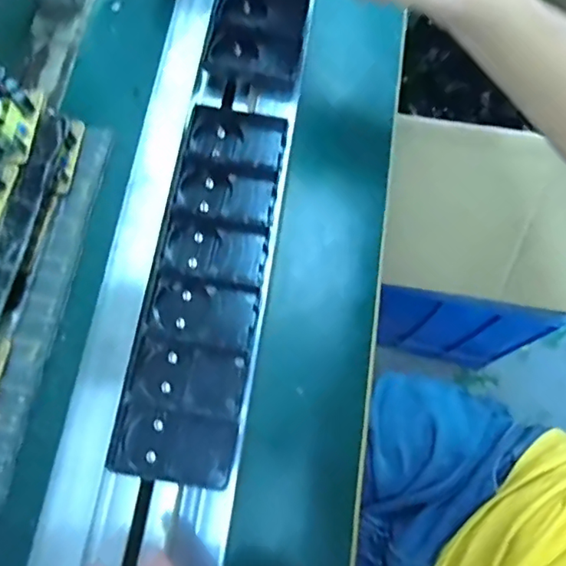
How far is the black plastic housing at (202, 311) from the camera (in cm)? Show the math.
Edge pixels: (151, 306), (256, 323)
Real size ≈ 7.0 cm
Size in the image = sqrt((256 - 151)^2 + (323 - 306)^2) = 106 px
Focal length ≈ 530 px
Depth = focal length * real size / size in the image = 530 * 7.0 / 106 = 35.0 cm
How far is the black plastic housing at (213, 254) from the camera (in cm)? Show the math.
Edge pixels: (163, 246), (265, 264)
Real size ≈ 7.0 cm
Size in the image = sqrt((265 - 163)^2 + (264 - 246)^2) = 104 px
Depth = focal length * real size / size in the image = 530 * 7.0 / 104 = 35.7 cm
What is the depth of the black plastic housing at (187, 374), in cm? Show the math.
Edge pixels: (132, 369), (244, 388)
Real size ≈ 7.3 cm
Size in the image = sqrt((244 - 132)^2 + (388 - 369)^2) = 114 px
Depth = focal length * real size / size in the image = 530 * 7.3 / 114 = 33.9 cm
